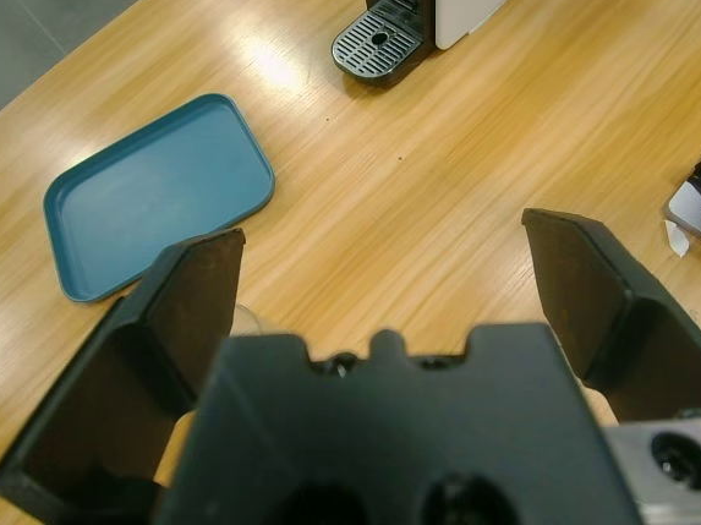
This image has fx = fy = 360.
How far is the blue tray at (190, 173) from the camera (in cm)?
38.0
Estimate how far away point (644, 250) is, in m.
0.315
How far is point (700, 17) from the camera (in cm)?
38.7
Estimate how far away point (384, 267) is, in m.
0.339
